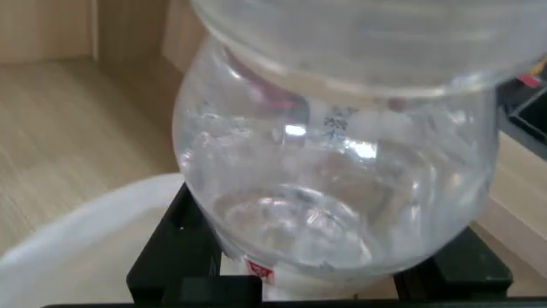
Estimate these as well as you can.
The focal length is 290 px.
From the viewpoint of this photo, the spot at pixel (147, 23) is 47.5 cm away.
The Euclidean distance from the spot at pixel (94, 43) to the spot at pixel (75, 114) measures 12.5 cm.
The estimated distance from the spot at pixel (73, 25) to the spot at pixel (98, 45) is 4.5 cm.
Straight-line distance, the spot at pixel (111, 26) to the spot at pixel (79, 178): 25.2 cm.
The camera sees the spot at pixel (79, 178) at a depth of 34.2 cm.
Looking through the camera, the spot at pixel (111, 26) is about 44.0 cm away.
The photo places the spot at pixel (98, 45) at a depth of 44.7 cm.
The estimated depth of the spot at pixel (75, 114) from the camera is 40.2 cm.
